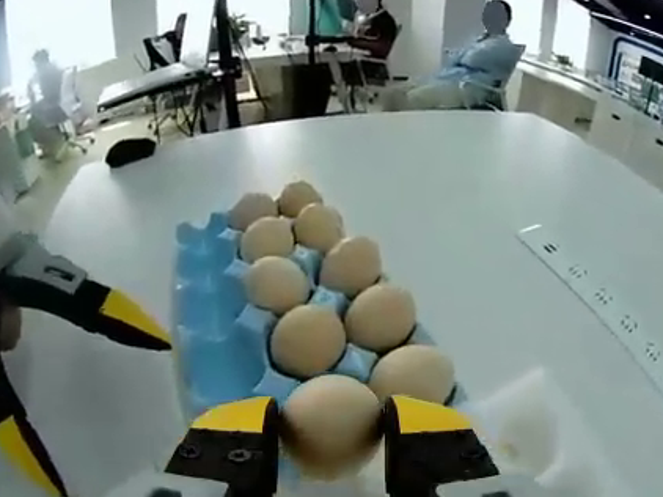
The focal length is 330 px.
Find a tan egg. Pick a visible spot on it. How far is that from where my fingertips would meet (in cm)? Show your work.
Where the fingertips would meet: at (358, 379), depth ≈ 12.8 cm
Tan egg: at (351, 265), depth ≈ 22.1 cm
Ahead = object depth − fingertip depth = 22.1 − 12.8 = 9.3 cm
Right of the fingertips ≈ 0.2 cm
Down from the fingertips ≈ -4.2 cm
Distance = √(ahead² + right² + down²) = √(9.3² + 0.2² + (-4.2)²) = 10.2 cm
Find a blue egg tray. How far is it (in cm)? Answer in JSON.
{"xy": [222, 334], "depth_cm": 20.1}
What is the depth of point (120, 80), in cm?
332.2
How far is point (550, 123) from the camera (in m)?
0.767
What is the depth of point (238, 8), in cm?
327.9
